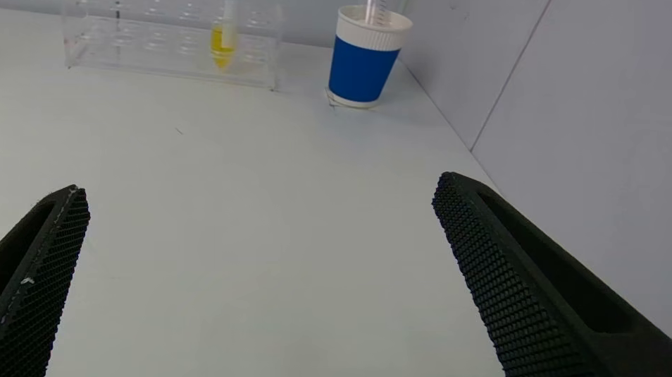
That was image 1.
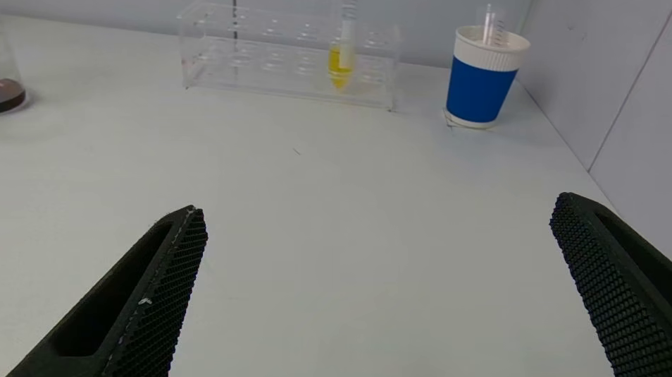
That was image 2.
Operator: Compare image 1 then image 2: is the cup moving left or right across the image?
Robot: right
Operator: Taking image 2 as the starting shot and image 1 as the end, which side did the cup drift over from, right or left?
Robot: right
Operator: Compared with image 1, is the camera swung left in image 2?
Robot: yes
